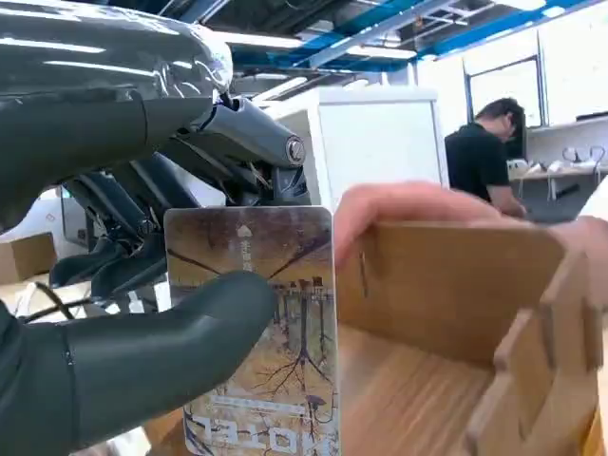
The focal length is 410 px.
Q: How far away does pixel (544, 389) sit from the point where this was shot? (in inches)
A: 5.1 inches
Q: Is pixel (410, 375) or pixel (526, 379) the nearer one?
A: Pixel (526, 379)
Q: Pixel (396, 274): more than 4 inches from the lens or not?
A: Yes
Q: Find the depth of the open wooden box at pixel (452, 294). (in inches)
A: 7.4 inches
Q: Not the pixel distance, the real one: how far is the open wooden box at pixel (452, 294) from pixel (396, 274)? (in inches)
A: 1.2 inches
